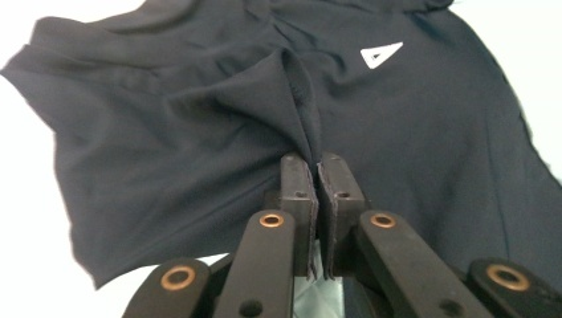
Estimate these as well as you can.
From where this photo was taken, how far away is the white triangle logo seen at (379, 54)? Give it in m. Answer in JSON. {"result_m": 0.168}
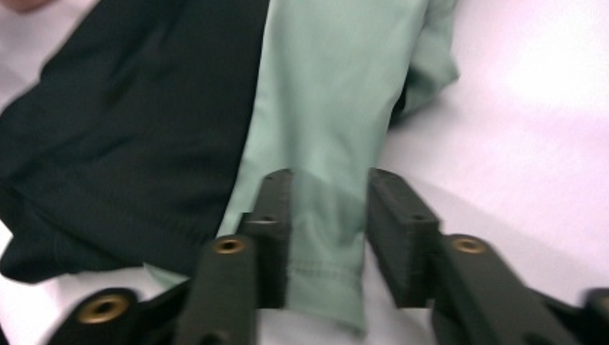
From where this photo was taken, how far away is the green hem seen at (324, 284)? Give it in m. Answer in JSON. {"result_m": 0.094}
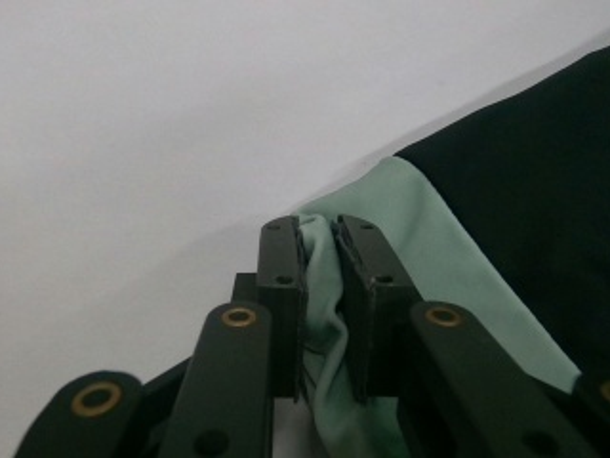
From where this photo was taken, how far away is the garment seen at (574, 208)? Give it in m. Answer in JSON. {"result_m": 0.130}
